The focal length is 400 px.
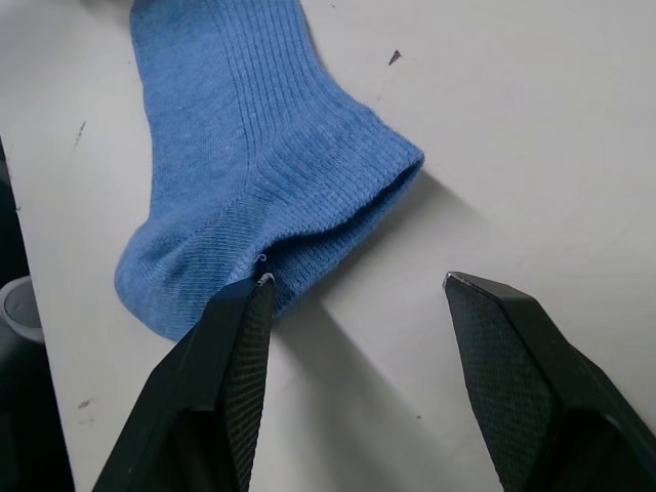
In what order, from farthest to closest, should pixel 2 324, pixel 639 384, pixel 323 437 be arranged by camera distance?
pixel 2 324 > pixel 323 437 > pixel 639 384

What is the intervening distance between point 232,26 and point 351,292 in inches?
5.26

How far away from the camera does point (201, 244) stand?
12.4 centimetres

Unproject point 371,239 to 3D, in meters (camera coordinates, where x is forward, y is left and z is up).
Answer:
(0.113, -0.013, 0.001)

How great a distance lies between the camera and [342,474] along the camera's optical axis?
9.9 centimetres

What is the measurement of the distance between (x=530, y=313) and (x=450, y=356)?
0.03 metres

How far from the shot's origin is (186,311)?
0.12 metres

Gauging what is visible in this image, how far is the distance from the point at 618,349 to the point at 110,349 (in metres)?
0.14

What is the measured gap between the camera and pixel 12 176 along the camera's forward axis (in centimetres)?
19.8

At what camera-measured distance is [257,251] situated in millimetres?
113

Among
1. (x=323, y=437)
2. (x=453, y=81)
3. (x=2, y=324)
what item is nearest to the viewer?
(x=323, y=437)

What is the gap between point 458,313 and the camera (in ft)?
0.33

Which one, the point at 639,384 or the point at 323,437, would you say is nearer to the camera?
the point at 639,384

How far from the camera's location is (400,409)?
0.10m

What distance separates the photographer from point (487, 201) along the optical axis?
0.11 m

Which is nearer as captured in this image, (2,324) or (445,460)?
(445,460)

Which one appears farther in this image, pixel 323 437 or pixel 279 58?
pixel 279 58

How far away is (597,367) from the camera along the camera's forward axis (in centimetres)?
6.4

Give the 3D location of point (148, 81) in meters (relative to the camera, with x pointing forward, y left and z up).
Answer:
(0.180, 0.082, 0.074)

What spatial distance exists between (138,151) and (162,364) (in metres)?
0.13

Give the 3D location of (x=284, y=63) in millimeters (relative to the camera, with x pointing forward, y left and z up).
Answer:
(150, 16, 68)
